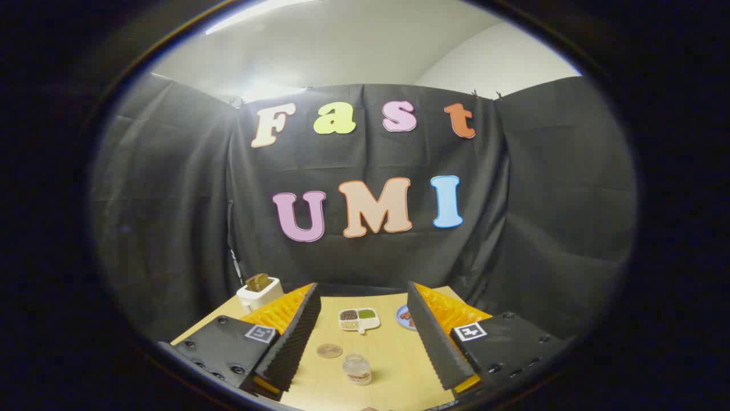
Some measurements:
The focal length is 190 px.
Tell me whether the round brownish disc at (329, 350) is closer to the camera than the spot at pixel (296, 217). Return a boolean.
True
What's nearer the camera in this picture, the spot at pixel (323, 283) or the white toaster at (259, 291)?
The white toaster at (259, 291).
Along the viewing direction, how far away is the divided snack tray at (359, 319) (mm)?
~612 mm.
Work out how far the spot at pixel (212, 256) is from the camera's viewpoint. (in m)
~0.783 m.
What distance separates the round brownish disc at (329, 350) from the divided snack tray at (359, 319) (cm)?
~20.6 cm.
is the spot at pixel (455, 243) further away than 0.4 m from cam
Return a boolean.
True
